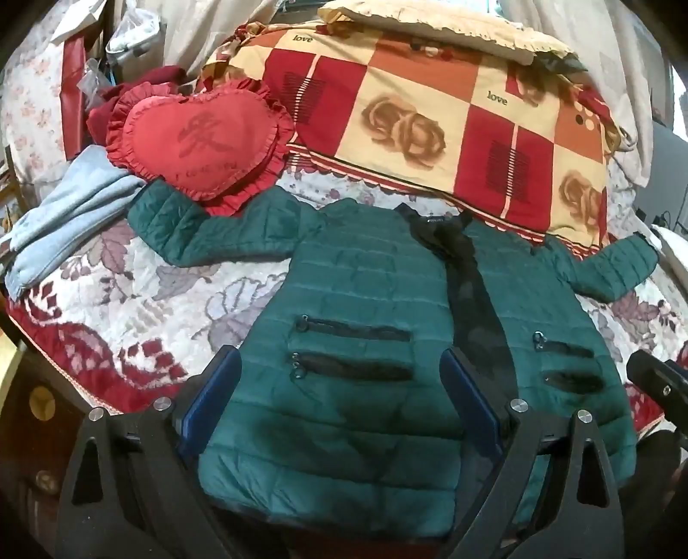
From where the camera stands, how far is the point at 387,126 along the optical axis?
0.524m

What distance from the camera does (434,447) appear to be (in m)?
0.164

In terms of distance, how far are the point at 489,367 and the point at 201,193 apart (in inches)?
22.26

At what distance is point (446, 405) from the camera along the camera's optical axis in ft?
0.610

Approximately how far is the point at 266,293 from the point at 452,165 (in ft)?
1.578

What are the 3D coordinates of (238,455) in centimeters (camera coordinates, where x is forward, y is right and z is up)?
(16.4, -8.0, -13.5)

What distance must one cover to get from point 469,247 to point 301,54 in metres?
0.607

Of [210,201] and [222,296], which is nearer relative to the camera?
[222,296]

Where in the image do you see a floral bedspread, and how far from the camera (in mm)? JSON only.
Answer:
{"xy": [129, 276], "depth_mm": 340}

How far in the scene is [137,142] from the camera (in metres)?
0.381

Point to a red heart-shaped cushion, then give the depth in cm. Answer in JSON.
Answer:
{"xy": [202, 145], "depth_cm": 44.9}

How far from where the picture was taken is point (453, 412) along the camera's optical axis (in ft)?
0.593

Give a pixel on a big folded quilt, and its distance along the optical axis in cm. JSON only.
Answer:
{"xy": [430, 129], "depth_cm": 51.1}

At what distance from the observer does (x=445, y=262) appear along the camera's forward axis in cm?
34.5

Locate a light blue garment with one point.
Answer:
[64, 219]

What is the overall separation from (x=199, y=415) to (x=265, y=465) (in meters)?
0.133

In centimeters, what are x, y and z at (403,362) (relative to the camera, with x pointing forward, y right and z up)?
(22.2, 5.5, -7.1)

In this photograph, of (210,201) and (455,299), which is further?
(210,201)

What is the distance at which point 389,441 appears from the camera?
0.564ft

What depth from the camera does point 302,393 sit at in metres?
0.205

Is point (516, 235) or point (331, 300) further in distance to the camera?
point (516, 235)
